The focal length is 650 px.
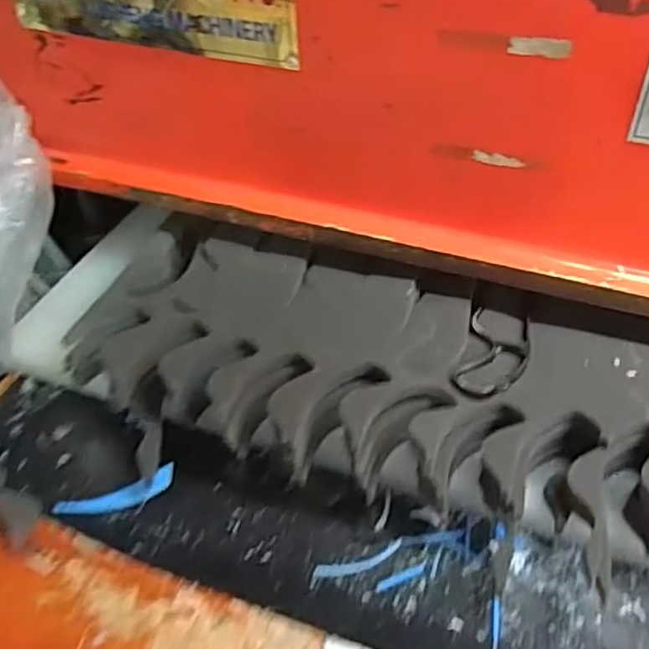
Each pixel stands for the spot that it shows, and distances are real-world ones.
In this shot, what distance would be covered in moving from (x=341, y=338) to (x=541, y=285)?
18.6cm

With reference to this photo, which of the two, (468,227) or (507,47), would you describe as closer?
(507,47)

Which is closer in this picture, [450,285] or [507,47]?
[507,47]

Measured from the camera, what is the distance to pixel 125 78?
0.607 meters

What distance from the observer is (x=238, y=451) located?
57.6cm

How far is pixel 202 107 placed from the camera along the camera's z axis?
590 mm

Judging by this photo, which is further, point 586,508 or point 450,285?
point 450,285

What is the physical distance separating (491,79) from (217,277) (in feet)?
1.066

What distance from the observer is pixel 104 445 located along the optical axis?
635 mm

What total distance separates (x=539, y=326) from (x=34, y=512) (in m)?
0.471

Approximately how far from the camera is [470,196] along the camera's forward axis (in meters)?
0.542

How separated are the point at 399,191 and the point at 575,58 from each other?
0.607 ft

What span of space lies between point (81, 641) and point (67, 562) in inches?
2.68

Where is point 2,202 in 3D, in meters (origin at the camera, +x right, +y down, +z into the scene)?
(-0.291, -0.115, 0.615)

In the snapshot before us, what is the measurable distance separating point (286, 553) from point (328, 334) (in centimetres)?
18.9

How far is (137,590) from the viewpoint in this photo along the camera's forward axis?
1.733 ft

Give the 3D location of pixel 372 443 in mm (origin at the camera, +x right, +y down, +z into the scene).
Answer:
(43, 95, 540)

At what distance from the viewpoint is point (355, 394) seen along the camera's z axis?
534mm

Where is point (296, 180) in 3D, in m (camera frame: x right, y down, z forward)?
(-0.023, -0.139, 0.606)

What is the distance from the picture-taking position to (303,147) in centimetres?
58.2

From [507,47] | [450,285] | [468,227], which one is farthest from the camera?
[450,285]

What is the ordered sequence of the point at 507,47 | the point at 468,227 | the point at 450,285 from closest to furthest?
the point at 507,47 → the point at 468,227 → the point at 450,285

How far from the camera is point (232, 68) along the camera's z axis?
55.2 cm
